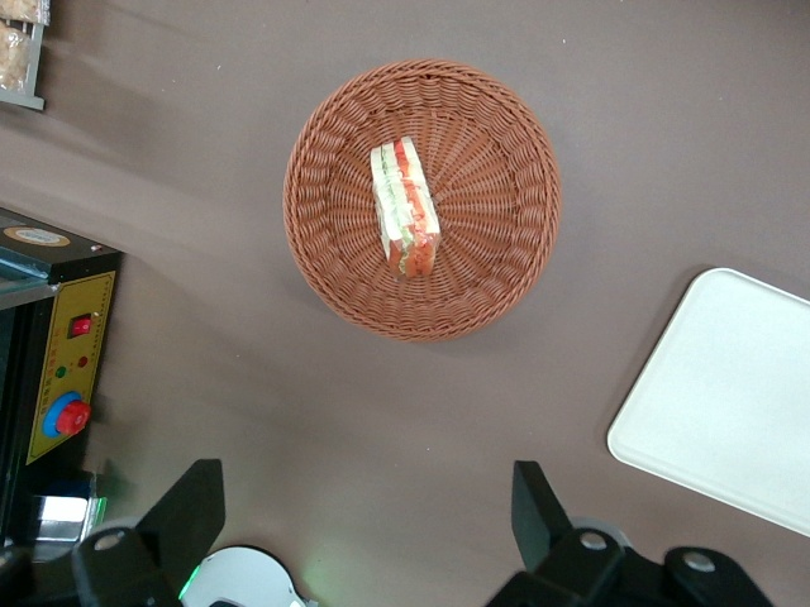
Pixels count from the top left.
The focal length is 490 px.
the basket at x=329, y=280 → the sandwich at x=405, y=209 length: 140 millimetres
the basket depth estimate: 553 millimetres
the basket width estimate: 291 millimetres
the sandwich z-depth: 460 millimetres
